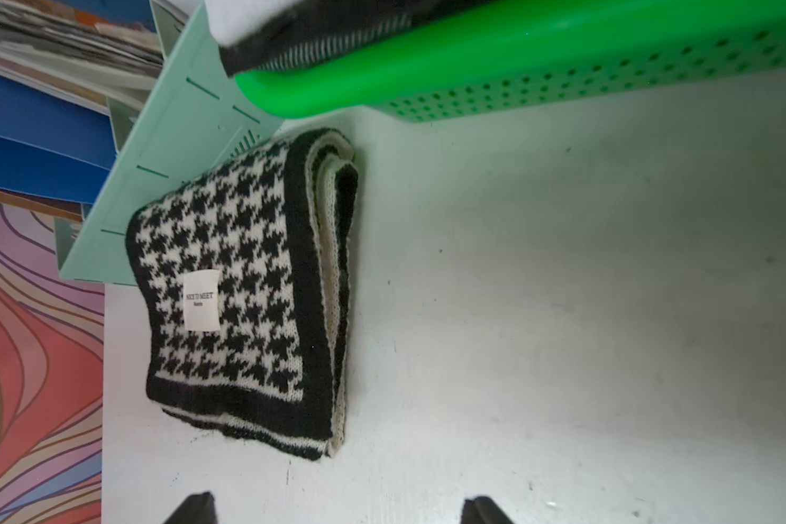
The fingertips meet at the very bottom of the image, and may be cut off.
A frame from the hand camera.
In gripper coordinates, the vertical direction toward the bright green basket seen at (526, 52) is up.
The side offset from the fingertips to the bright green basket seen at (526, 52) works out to 1.8 inches to the right.
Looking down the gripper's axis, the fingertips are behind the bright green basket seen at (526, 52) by 1.9 inches.
